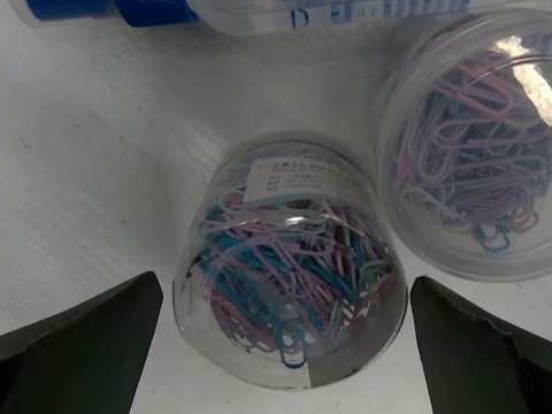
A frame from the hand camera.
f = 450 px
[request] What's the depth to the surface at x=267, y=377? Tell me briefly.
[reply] 12.2 centimeters from the camera.
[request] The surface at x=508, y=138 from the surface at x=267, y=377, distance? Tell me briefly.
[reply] 8.6 centimeters
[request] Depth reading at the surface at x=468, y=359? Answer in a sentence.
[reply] It's about 9.7 centimeters away.
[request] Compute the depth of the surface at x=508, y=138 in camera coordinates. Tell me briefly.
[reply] Somewhere near 9.4 centimeters.
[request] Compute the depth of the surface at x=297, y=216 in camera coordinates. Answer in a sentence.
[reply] The camera is 10.7 centimeters from the surface at x=297, y=216.
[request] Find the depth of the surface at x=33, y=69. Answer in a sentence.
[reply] I'd say 13.9 centimeters.
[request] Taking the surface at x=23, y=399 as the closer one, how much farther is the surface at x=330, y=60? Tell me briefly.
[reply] by 5.4 centimeters
